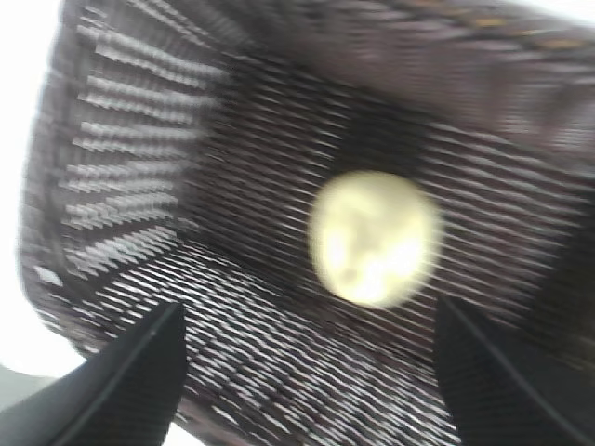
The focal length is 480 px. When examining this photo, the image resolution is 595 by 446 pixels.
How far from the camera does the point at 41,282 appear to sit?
230 mm

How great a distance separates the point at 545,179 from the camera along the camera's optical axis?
0.675ft

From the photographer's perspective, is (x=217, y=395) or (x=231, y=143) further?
(x=231, y=143)

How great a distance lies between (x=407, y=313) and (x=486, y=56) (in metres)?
0.133

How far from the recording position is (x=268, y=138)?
0.270m

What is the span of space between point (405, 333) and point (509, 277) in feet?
0.189

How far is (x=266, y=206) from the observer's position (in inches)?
10.70

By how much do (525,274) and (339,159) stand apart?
0.105 meters

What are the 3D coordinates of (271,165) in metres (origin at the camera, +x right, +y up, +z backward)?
(-0.017, 0.027, -0.269)

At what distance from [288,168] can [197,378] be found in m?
0.117

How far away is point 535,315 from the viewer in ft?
0.676

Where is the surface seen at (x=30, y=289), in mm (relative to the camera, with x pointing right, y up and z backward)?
(-128, -36, -227)

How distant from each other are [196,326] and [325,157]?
0.363ft

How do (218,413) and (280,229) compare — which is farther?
(280,229)

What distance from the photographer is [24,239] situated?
0.747 feet

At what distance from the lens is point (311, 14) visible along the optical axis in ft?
0.555

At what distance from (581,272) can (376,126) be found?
11.3 centimetres

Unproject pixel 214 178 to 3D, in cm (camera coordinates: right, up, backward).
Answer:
(-5.3, 2.1, -29.0)

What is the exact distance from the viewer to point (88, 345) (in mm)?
221

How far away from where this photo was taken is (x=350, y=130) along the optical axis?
25.1cm

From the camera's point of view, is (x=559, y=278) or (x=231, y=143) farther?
(x=231, y=143)
